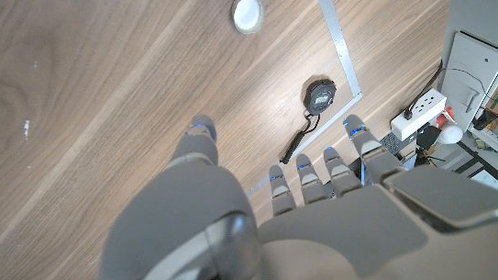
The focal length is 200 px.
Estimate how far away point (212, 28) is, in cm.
24.8
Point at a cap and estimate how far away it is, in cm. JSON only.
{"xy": [247, 11], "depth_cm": 24.7}
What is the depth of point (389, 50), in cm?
40.2
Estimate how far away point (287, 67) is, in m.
0.330
